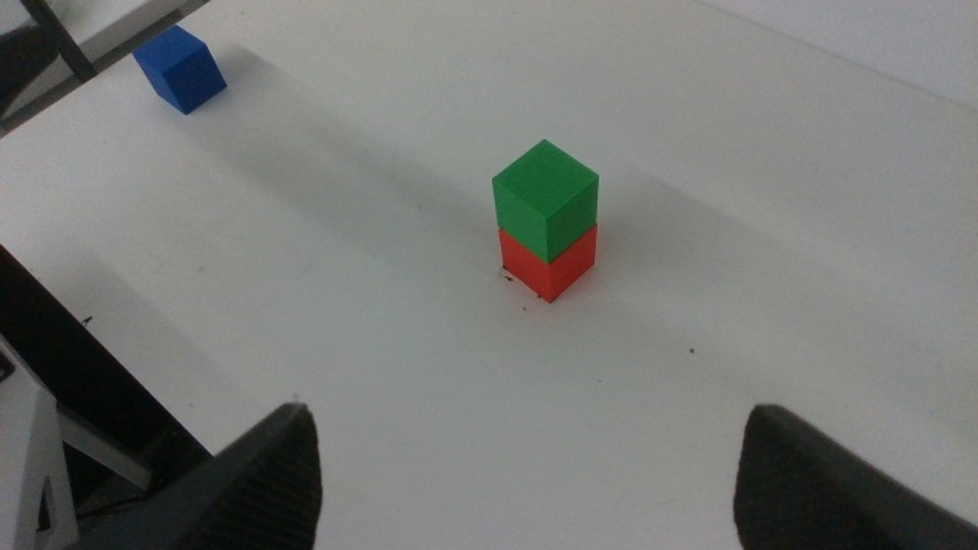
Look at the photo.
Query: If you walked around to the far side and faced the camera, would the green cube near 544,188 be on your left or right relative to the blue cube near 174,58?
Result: Left
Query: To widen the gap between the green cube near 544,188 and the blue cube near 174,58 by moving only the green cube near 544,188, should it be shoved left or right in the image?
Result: Right
